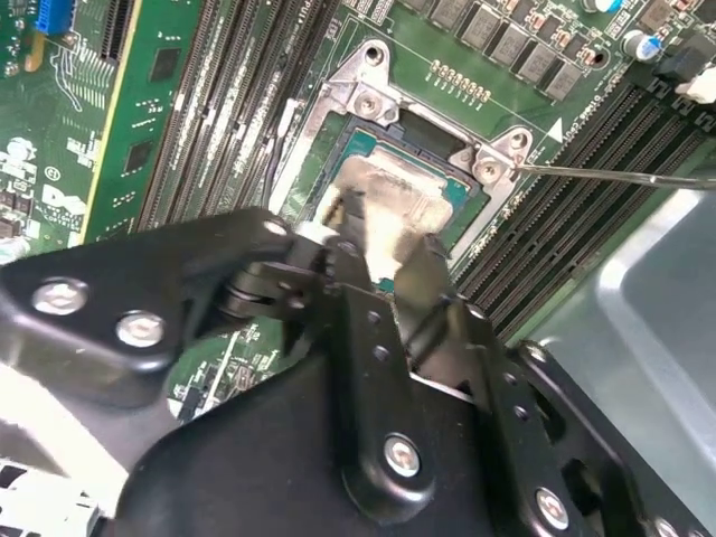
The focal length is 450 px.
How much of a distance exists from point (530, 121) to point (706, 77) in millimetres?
47

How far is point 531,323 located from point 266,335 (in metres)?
0.118

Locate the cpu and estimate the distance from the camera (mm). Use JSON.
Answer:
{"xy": [392, 196], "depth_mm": 153}

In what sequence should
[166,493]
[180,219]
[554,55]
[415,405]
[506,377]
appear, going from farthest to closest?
1. [180,219]
2. [554,55]
3. [506,377]
4. [415,405]
5. [166,493]

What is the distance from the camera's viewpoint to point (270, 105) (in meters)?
0.142

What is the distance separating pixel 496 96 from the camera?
0.141 meters

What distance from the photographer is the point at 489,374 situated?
93 mm

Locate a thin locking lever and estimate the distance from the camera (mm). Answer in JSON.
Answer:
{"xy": [609, 176], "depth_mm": 117}

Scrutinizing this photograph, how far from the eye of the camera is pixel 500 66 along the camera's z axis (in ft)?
0.445

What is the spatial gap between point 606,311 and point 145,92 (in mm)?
174

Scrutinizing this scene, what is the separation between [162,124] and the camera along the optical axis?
0.139m

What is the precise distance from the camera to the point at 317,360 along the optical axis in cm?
8.1

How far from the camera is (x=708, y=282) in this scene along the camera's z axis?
0.142 meters

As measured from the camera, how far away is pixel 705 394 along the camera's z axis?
128 millimetres

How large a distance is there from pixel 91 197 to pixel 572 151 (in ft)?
0.500

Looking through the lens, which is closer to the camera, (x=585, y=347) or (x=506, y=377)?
(x=506, y=377)

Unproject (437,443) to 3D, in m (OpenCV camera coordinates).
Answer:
(0.014, 0.031, 0.077)

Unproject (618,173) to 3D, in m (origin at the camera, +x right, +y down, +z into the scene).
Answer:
(0.067, -0.024, 0.112)

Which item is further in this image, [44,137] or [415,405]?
[44,137]
